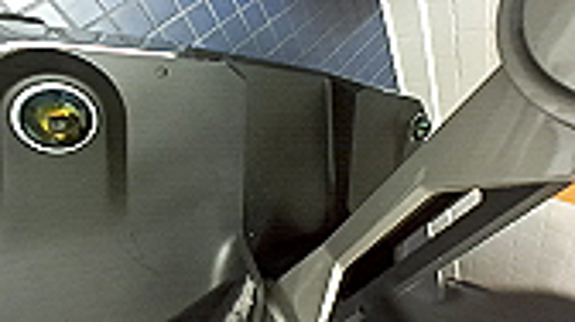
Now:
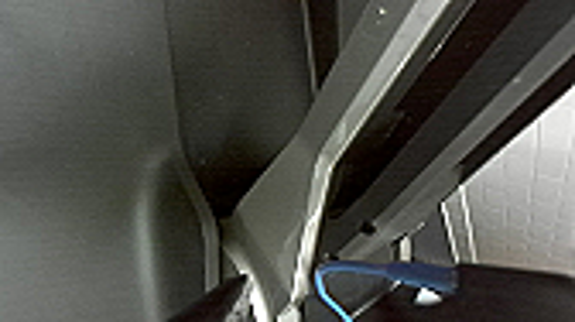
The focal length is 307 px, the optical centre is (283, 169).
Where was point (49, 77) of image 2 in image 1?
[178, 196]
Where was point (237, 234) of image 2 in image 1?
[277, 295]
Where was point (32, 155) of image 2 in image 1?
[163, 243]
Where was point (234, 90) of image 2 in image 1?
[276, 184]
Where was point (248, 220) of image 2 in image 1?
[286, 290]
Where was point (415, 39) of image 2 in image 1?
[395, 220]
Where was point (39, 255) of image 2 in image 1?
[158, 303]
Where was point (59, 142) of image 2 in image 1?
[178, 234]
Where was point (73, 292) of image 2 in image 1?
out of view
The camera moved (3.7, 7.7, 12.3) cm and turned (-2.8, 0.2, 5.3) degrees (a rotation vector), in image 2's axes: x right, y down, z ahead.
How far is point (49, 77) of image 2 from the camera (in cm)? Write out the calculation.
Match in image 1: (178, 196)
Lens distortion: small
Without the rotation = (178, 196) rotated by (2.8, -0.2, -5.3) degrees = (179, 191)
Disparity in x = 179 − 49 = 130 px
Pixels from centre = 179 − 283 = -104 px
Depth = (focal length × move right − pixels from centre × move ahead) / disparity = (307 × 3.7 − (-104) × 12.3) / 130 = (1135.9 − (-1279.2)) / 130 = 2415.1 / 130 = 18.6 cm
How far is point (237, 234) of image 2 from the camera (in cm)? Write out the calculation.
Match in image 1: (277, 295)
Lens distortion: small
Without the rotation = (277, 295) rotated by (2.8, -0.2, -5.3) degrees = (287, 278)
Disparity in x = 287 − 237 = 50 px
Pixels from centre = 287 − 283 = 4 px
Depth = (focal length × move right − pixels from centre × move ahead) / disparity = (307 × 3.7 − 4 × 12.3) / 50 = (1135.9 − 49.2) / 50 = 1086.7 / 50 = 21.7 cm
